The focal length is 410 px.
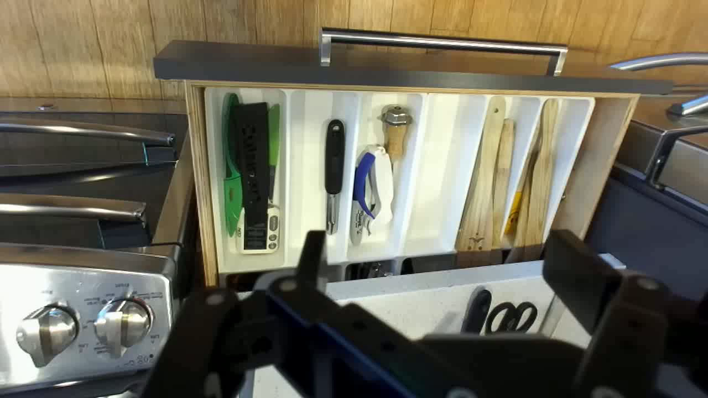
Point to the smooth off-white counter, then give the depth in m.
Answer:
[412, 310], 0.644 m

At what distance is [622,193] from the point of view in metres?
0.69

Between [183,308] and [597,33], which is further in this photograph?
[597,33]

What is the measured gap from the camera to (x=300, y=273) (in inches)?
4.90

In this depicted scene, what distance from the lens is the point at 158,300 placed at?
0.46m

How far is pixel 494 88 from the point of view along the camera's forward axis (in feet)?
1.65

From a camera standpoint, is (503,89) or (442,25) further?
(442,25)

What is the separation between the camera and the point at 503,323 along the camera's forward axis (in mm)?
712

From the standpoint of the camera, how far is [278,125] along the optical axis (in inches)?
21.90

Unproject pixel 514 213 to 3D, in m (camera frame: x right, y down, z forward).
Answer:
(0.293, 0.025, 0.754)

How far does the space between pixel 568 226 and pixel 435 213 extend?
0.26m

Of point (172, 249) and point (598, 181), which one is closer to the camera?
point (172, 249)

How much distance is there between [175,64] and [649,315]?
46.4 centimetres

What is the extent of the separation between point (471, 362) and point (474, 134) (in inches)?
23.39

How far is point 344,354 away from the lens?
0.282ft

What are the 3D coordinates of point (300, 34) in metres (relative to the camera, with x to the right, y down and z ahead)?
(-0.111, -0.328, 0.803)

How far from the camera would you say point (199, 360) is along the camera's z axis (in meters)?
0.09

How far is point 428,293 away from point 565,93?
1.138 ft

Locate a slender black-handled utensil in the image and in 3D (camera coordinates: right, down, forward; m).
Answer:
[334, 160], at (-0.032, -0.059, 0.592)
